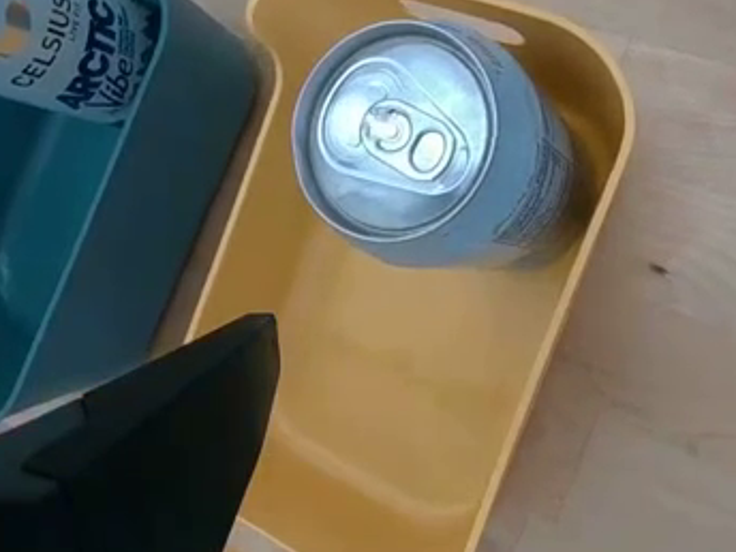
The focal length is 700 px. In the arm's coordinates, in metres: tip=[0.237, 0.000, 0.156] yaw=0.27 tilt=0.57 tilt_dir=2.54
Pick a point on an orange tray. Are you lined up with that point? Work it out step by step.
Orange tray: pixel (568, 292)
Going straight down, the gripper lands at: (647, 293)
Offset right in the image ~ -0.013 m
Offset up in the image ~ 0.003 m
Image right, in the arm's axes = (cos(yaw), sin(yaw)) = (cos(0.27), sin(0.27)) = (0.964, 0.267)
Image up, in the arm's axes = (-sin(yaw), cos(yaw)) = (-0.267, 0.964)
Move = offset right * image right + offset up * image up = -0.013 * (0.964, 0.267) + 0.003 * (-0.267, 0.964) = (-0.013, -0.001) m
New position = tip + move = (0.237, 0.000) + (-0.013, -0.001) = (0.224, -0.001) m
Length of the move = sqrt((-0.013)**2 + (-0.001)**2) = 0.013 m
Lined up (within 0.02 m)? 0.013 < 0.02, so yes
